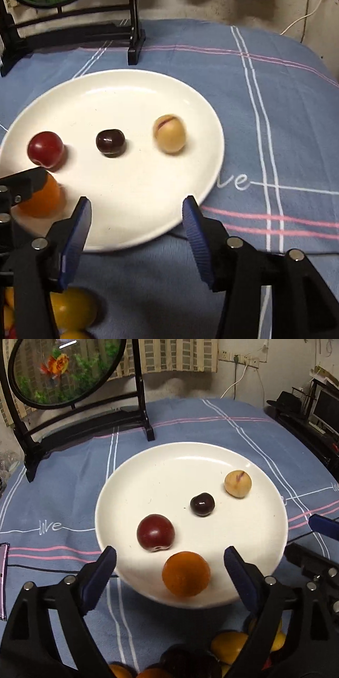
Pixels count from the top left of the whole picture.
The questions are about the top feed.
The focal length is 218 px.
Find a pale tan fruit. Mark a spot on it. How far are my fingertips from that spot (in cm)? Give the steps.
Where the fingertips would meet: pixel (140, 206), depth ≈ 12.9 cm
Pale tan fruit: pixel (170, 134), depth ≈ 21.2 cm
Ahead = object depth - fingertip depth = 21.2 - 12.9 = 8.3 cm
Right of the fingertips ≈ 3.0 cm
Down from the fingertips ≈ -4.8 cm
Total distance = sqrt(ahead^2 + right^2 + down^2) = sqrt(8.3^2 + 3.0^2 + (-4.8)^2) = 10.0 cm
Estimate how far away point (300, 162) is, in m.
0.199
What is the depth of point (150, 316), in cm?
13.2
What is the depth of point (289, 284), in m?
0.050
